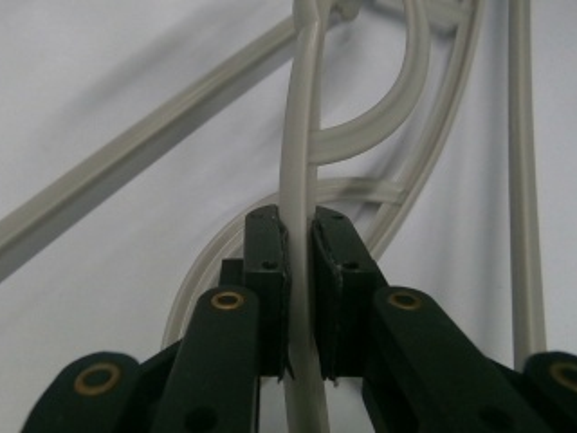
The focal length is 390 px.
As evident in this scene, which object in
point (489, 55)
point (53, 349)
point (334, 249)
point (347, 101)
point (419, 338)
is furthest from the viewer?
point (489, 55)

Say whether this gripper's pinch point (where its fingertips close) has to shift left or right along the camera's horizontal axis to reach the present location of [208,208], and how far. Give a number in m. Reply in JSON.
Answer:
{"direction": "left", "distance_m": 0.031}

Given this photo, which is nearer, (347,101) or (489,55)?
(347,101)

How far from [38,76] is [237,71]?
8.6cm

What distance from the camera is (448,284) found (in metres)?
0.15

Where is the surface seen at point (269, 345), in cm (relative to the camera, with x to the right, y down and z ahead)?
(-0.4, 2.6, 7.8)

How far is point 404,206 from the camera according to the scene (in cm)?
16.1

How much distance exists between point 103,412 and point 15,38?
183 millimetres

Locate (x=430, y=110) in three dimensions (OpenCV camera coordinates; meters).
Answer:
(0.063, -0.047, 0.181)

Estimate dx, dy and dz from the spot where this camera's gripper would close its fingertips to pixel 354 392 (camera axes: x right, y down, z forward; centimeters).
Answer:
(2.0, 4.4, 0.3)

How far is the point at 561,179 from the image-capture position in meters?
0.18

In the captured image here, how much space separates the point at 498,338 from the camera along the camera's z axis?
141mm

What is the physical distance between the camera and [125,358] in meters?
0.06

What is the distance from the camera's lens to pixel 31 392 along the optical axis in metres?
0.12

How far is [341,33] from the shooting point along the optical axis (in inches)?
7.52

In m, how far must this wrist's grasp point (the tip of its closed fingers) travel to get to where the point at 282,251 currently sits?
0.03

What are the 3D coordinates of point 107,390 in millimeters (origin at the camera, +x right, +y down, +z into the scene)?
(-26, 25, 53)

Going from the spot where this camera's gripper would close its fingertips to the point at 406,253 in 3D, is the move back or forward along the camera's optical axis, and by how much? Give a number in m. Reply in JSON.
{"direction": "forward", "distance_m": 0.041}

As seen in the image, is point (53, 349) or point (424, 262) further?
point (424, 262)

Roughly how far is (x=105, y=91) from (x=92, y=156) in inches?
1.25

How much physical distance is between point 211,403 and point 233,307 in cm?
2.2

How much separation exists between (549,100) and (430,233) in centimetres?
9.6

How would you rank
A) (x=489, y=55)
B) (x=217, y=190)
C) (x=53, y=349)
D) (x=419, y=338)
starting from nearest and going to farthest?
(x=419, y=338), (x=53, y=349), (x=217, y=190), (x=489, y=55)

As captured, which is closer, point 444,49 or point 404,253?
point 404,253

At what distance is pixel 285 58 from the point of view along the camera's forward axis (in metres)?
0.18

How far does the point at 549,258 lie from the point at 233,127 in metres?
0.14

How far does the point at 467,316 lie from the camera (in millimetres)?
150
